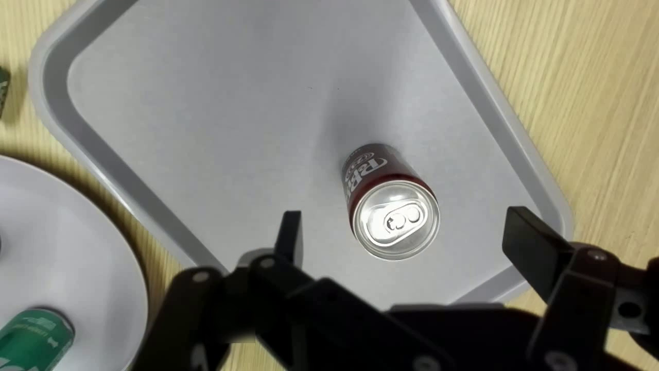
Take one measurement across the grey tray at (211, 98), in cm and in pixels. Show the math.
Physical size ≈ 37.6 cm
Edges: (73, 154), (537, 154)
Size in pixels = 537 − 73 = 464 px
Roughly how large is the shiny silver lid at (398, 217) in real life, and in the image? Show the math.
Physical size ≈ 5.3 cm
Edges: (366, 249), (427, 189)
Size in pixels = √((427 − 366)² + (249 − 189)²) = 86 px
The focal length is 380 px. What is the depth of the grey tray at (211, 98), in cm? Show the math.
Distance from the camera = focal length × physical size ÷ size in pixels = 380 × 37.6 ÷ 464 = 30.8 cm
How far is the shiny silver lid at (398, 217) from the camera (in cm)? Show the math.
Distance from the camera = focal length × physical size ÷ size in pixels = 380 × 5.3 ÷ 86 = 23.4 cm
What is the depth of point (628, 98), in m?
0.32
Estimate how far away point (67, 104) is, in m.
0.30
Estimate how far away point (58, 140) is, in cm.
29.5
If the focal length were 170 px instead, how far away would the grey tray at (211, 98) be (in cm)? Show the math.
Distance from the camera = focal length × physical size ÷ size in pixels = 170 × 37.6 ÷ 464 = 13.8 cm
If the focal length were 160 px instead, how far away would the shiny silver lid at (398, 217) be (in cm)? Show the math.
Distance from the camera = focal length × physical size ÷ size in pixels = 160 × 5.3 ÷ 86 = 9.9 cm
